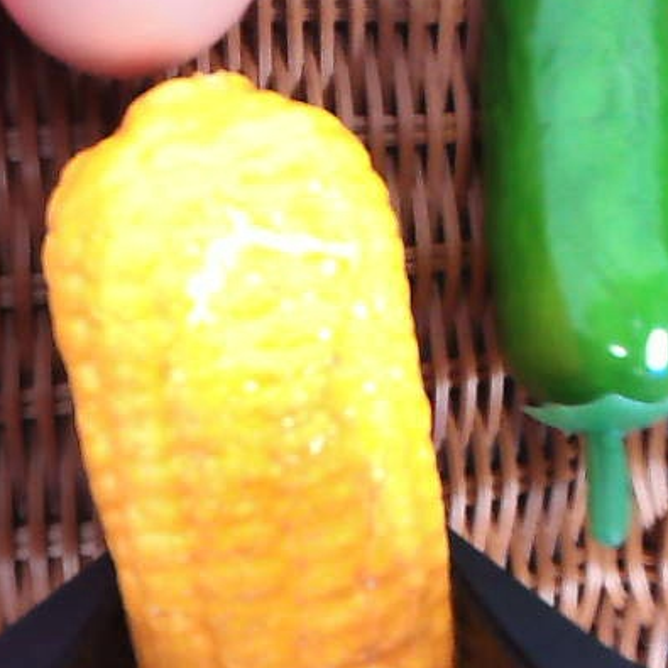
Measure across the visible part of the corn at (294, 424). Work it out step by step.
Real size ≈ 3.9 cm
Endpoints: (85, 459), (426, 403)
Apparent size = √((426 - 85)² + (459 - 403)²) = 346 px
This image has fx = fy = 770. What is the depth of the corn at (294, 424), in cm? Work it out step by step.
Distance from the camera = focal length × real size / apparent size = 770 × 3.9 / 346 = 8.7 cm
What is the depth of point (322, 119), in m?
0.087
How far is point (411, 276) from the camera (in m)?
0.144
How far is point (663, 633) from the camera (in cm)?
14.7
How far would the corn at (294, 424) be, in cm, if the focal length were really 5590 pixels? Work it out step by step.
Distance from the camera = focal length × real size / apparent size = 5590 × 3.9 / 346 = 63.0 cm
